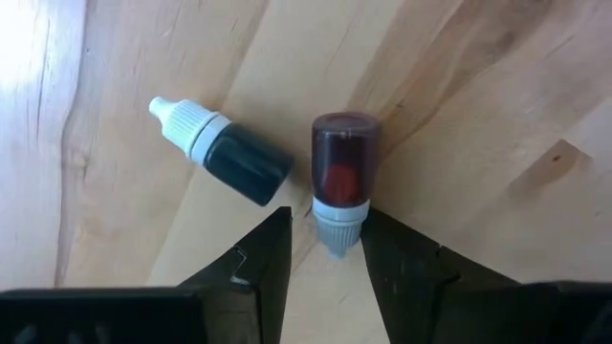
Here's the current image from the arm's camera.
With x counting up from the image's left edge, would assigning the dark bottle at (x=241, y=159)'s x to the red food coloring bottle at (x=345, y=130) by mistake give an x that is too small or too large? Answer in JSON.
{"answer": "too small"}
If a robot mixed up left and right and fetched what it thought was the left one of the red food coloring bottle at (x=345, y=130) and the dark bottle at (x=241, y=159) in this image, which would it bring, the red food coloring bottle at (x=345, y=130) or the dark bottle at (x=241, y=159)? Answer in JSON.
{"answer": "the red food coloring bottle"}
